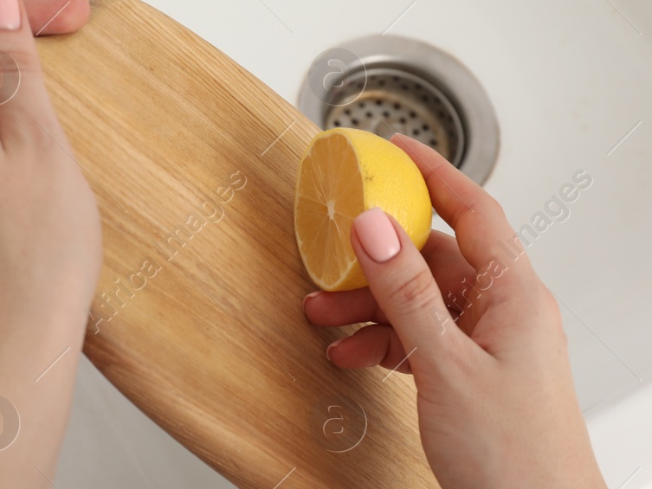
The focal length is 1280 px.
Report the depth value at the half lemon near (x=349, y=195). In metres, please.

0.473 metres

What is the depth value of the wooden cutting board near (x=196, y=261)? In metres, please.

0.499 metres

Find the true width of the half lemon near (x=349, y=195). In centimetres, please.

6.0 centimetres

